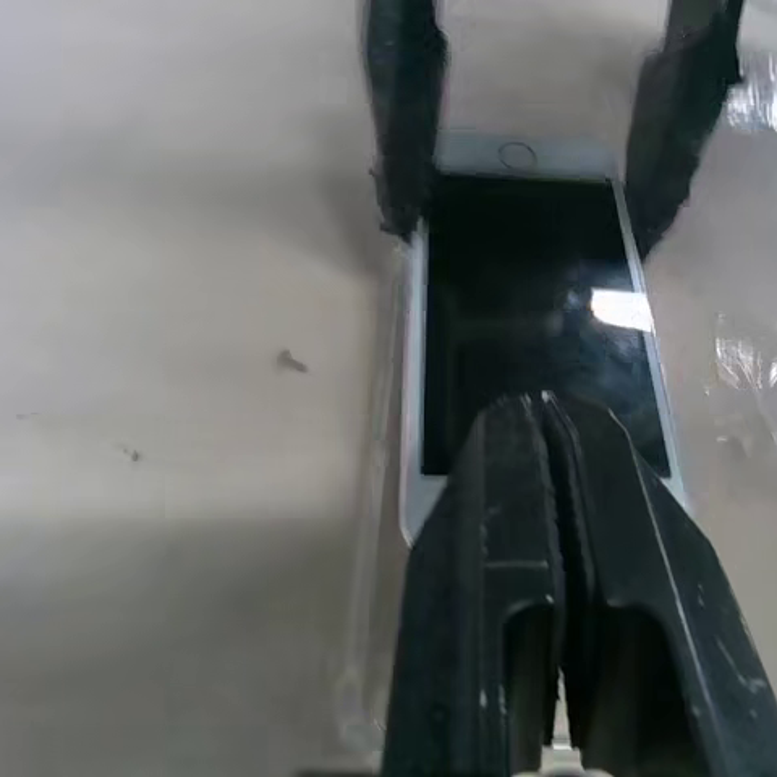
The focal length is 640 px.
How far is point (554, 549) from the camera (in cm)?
6.3
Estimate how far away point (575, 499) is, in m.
0.068
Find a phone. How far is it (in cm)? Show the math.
Location: (528, 300)
Edge pixels: (405, 340), (649, 309)
Apparent size = √((649 − 405)² + (340 − 309)²) = 246 px
True size ≈ 5.6 cm
Distance = focal length × true size / apparent size = 640 × 5.6 / 246 = 14.6 cm
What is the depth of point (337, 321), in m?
0.156
